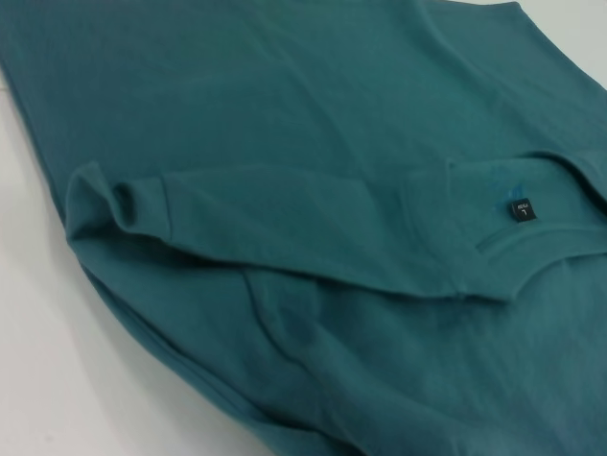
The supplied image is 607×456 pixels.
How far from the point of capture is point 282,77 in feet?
1.296

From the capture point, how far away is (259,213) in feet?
0.977

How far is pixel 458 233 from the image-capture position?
34.9cm

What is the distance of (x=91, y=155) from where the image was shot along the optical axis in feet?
0.933

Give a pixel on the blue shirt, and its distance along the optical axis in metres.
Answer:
(286, 142), 0.348 metres

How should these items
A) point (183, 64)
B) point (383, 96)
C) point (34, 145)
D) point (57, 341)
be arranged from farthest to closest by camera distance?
point (383, 96) → point (183, 64) → point (34, 145) → point (57, 341)

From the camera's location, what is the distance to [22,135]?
0.280 metres

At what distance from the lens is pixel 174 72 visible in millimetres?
355

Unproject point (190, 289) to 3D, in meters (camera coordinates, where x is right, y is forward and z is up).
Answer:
(-0.050, 0.256, -0.027)

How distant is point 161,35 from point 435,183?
0.199 m

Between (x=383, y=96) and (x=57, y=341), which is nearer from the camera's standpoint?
(x=57, y=341)

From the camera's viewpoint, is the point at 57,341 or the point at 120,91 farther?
the point at 120,91

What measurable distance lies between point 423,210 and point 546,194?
0.119 meters

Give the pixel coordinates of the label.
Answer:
[524, 212]

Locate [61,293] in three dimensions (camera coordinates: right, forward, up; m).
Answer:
(-0.095, 0.232, -0.026)

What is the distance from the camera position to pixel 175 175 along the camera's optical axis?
0.291 meters

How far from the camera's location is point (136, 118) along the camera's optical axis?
31.5cm

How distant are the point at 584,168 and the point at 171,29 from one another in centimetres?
31.9

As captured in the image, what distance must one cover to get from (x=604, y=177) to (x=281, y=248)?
0.971ft
